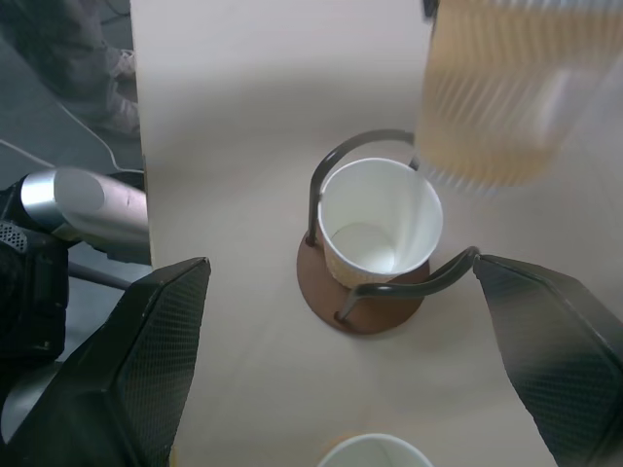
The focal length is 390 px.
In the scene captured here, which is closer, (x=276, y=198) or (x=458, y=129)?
(x=458, y=129)

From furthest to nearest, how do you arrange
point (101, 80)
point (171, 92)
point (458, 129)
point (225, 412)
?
point (101, 80), point (171, 92), point (225, 412), point (458, 129)

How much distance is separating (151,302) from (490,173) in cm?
14.8

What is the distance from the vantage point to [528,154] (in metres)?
0.15

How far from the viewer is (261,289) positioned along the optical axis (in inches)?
12.20

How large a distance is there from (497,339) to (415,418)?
0.22 meters

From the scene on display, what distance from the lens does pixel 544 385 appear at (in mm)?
73

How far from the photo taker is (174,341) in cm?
7.7

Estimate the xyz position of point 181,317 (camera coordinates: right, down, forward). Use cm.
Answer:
(-2.7, 1.8, 8.2)

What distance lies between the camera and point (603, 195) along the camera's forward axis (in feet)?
1.13

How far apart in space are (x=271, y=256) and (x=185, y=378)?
23.6 cm

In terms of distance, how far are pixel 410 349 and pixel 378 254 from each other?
0.258 feet

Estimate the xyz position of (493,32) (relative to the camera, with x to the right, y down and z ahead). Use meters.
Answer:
(0.062, -0.067, 0.126)

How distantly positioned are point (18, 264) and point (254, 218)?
0.826ft

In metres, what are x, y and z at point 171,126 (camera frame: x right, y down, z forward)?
(-0.126, -0.101, 0.358)

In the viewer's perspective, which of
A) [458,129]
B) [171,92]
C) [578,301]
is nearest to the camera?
[578,301]

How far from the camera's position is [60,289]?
0.41 metres

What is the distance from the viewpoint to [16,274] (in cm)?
37.4

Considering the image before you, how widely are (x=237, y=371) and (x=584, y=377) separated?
0.26 metres

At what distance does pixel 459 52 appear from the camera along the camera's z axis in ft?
0.46

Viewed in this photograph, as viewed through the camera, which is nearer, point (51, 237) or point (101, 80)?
point (51, 237)

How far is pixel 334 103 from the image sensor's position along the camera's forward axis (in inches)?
14.54

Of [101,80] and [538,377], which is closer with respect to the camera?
[538,377]
